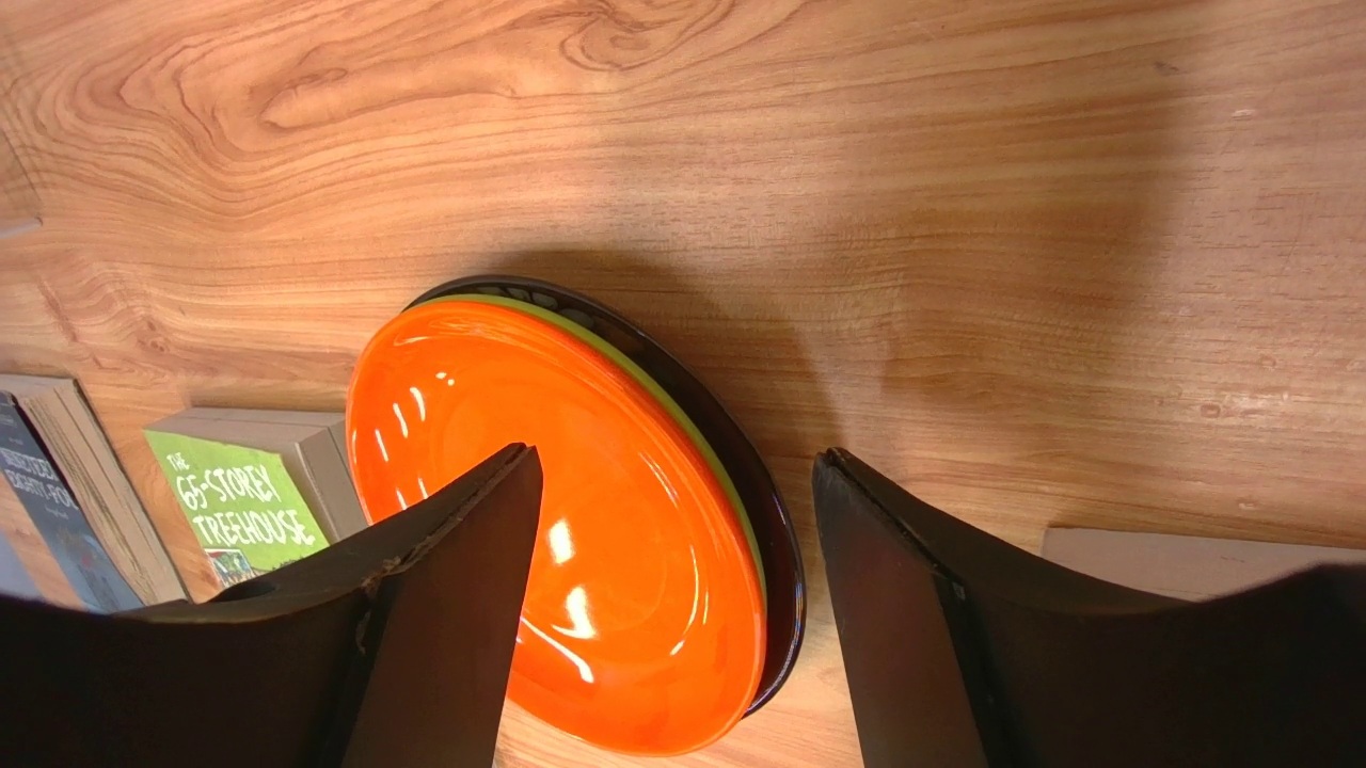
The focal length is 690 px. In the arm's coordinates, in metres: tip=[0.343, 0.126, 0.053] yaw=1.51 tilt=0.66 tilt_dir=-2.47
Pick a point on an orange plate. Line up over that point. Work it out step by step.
Orange plate: at (637, 662)
Spot straight below the gripper: (695, 437)
Gap right in the image ≈ -0.023 m
Gap up in the image ≈ -0.087 m
Image right, in the arm's axes = (cos(yaw), sin(yaw)) = (cos(1.51), sin(1.51)) = (0.061, 0.998)
Image up, in the arm's axes = (-sin(yaw), cos(yaw)) = (-0.998, 0.061)
Move = gap right × image right + gap up × image up = -0.023 × (0.061, 0.998) + (-0.087) × (-0.998, 0.061) = (0.085, -0.028) m
New position = tip + move = (0.343, 0.126) + (0.085, -0.028) = (0.428, 0.098) m
Length of the move = √(0.085² + (-0.028)²) = 0.089 m
Lined up before the move (within 0.02 m)? 0.089 ≥ 0.02, so no
